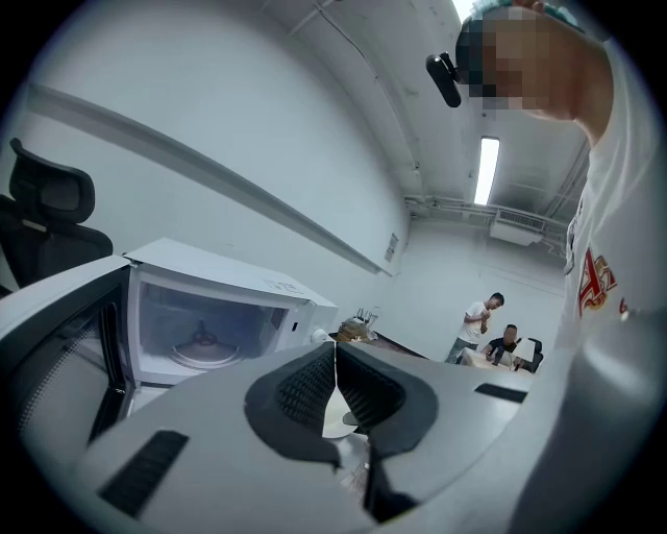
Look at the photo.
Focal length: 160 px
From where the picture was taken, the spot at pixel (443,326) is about 8.9 feet away.
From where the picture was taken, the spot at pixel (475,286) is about 8.3 feet away.
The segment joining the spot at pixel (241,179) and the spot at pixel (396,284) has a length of 11.3 feet.
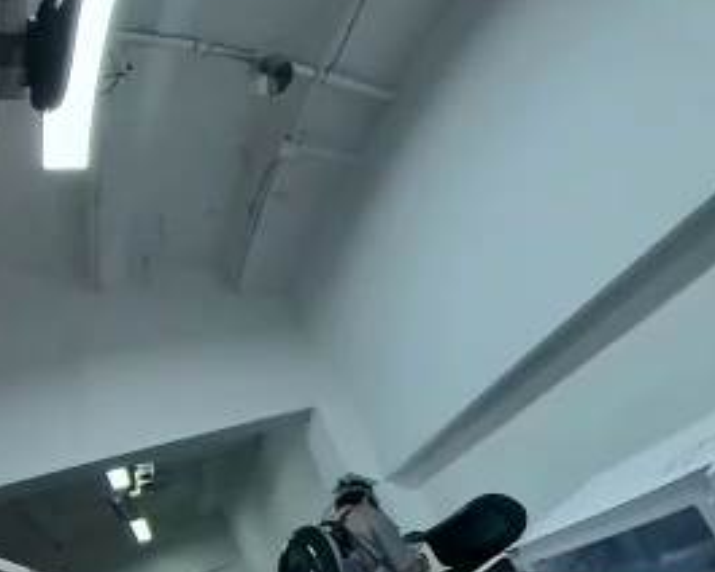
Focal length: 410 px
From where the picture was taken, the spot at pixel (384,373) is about 8.0 feet away.
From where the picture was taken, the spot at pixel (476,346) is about 5.9 feet away.
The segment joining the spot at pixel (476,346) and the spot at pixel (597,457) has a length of 2.4 feet.
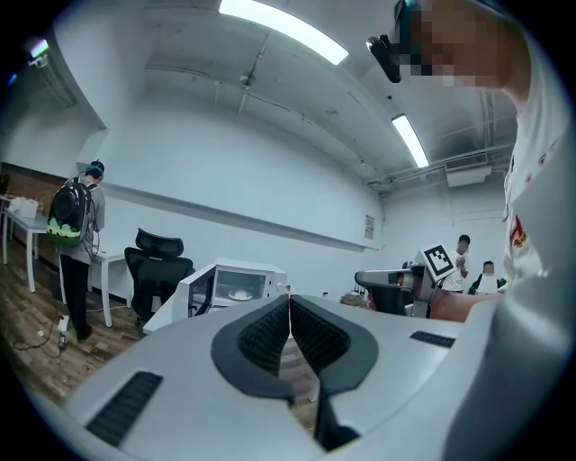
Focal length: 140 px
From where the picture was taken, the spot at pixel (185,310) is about 1.0 feet away.
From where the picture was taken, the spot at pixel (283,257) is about 6.8 feet away.
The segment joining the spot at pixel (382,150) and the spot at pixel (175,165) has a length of 11.6 feet.
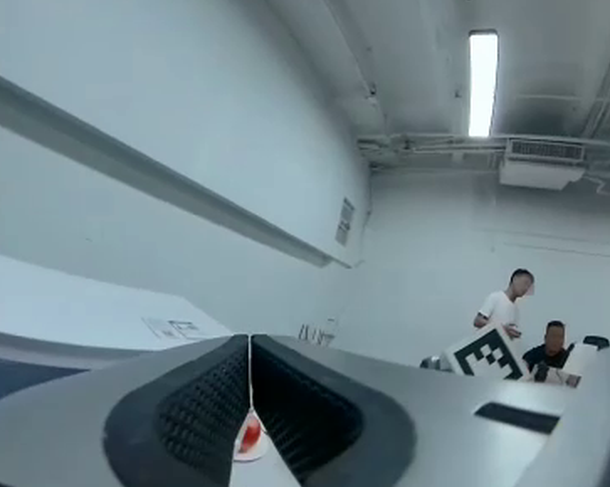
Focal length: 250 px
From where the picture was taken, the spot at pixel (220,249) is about 5.8 feet away.
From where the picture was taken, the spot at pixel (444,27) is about 5.4 feet away.
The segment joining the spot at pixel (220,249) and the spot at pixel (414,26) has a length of 8.1 feet.
